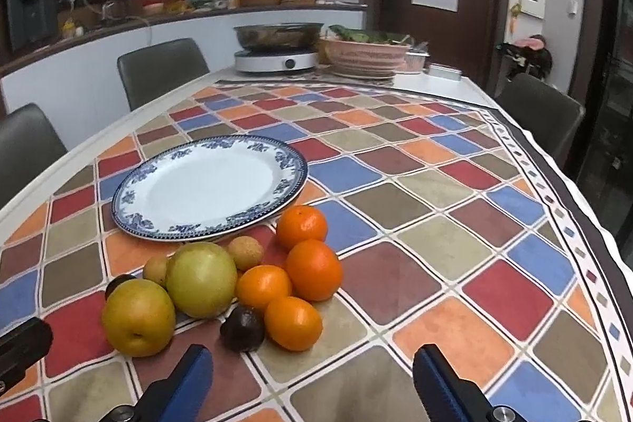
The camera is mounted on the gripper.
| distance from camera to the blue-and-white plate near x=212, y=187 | 33.7 centimetres |
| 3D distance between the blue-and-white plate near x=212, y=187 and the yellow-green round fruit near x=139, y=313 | 20.2 centimetres |
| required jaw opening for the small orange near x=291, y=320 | 3.5 centimetres |
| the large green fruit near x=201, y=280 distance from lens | 18.7 centimetres |
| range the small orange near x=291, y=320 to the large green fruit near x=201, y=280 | 5.9 centimetres |
